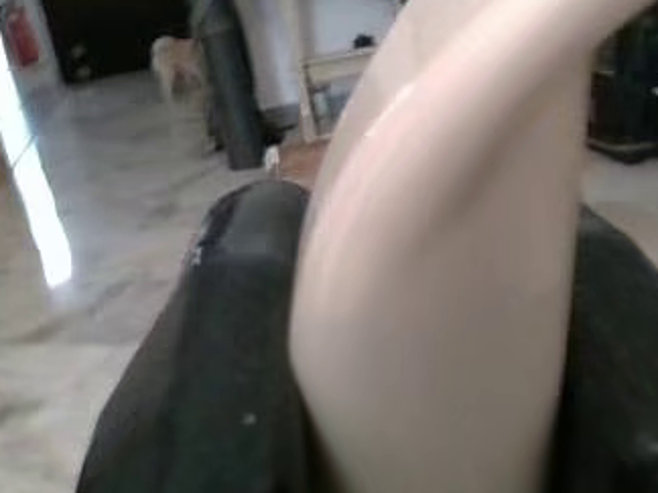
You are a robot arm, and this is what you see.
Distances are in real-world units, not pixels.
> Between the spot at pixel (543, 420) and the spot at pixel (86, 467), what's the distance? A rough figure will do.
3 cm.
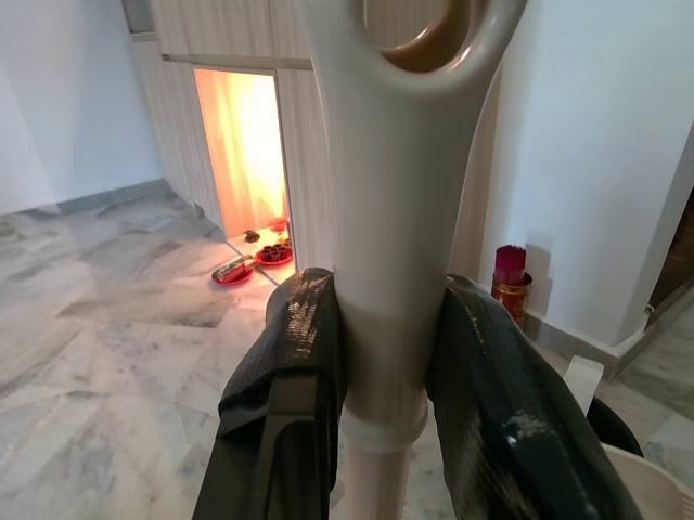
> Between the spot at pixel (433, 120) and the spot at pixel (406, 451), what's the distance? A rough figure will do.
8 cm.
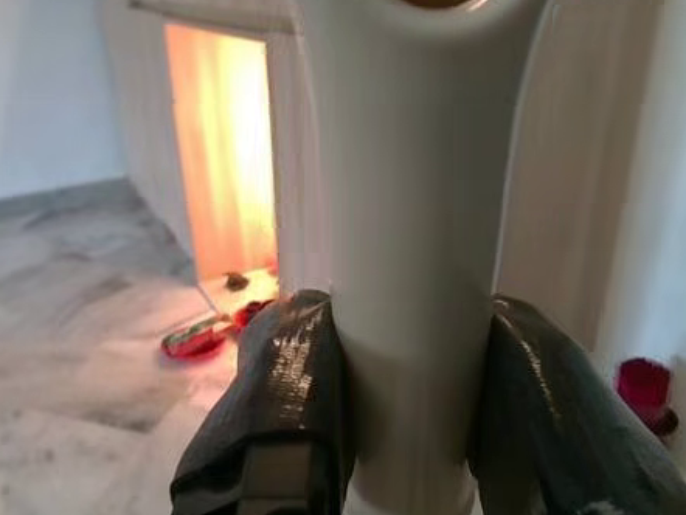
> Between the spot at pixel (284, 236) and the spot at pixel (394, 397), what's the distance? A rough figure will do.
106 cm.
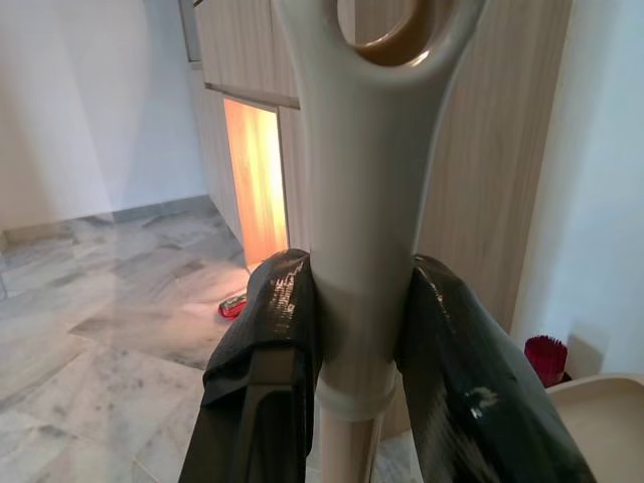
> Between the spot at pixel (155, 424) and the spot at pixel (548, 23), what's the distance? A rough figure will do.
128 cm.
